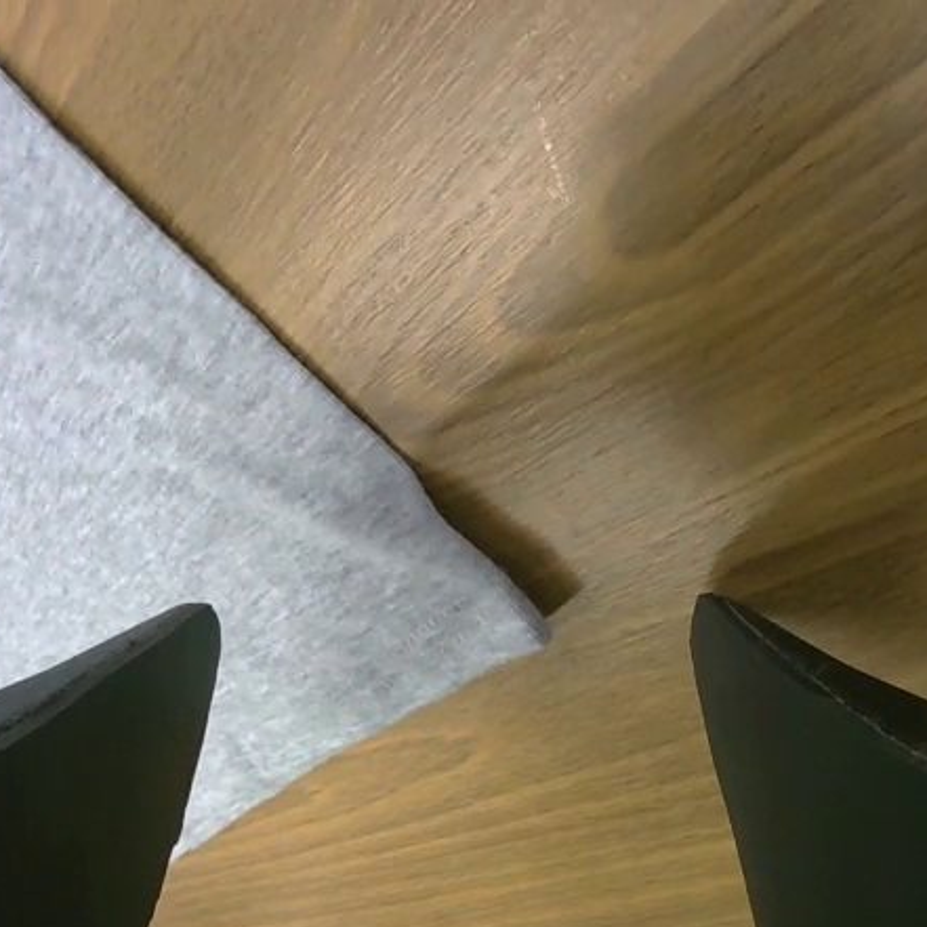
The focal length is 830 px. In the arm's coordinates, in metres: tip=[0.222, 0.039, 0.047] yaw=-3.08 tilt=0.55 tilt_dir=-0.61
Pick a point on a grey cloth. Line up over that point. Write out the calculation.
Grey cloth: pixel (64, 442)
Spot straight below the gripper: (509, 547)
Error right in the image ≈ -0.122 m
Error up in the image ≈ 0.002 m
Image right, in the arm's axes = (cos(yaw), sin(yaw)) = (cos(-3.08), sin(-3.08)) = (-0.998, -0.062)
Image up, in the arm's axes = (-sin(yaw), cos(yaw)) = (0.062, -0.998)
Move = error right * image right + error up * image up = -0.122 * (-0.998, -0.062) + 0.002 * (0.062, -0.998) = (0.122, 0.006) m
New position = tip + move = (0.222, 0.039) + (0.122, 0.006) = (0.344, 0.045) m
Distance to move = sqrt(0.122^2 + 0.006^2) = 0.122 m
Lined up to begin with (within 0.02 m)? 0.122 >= 0.02, so no
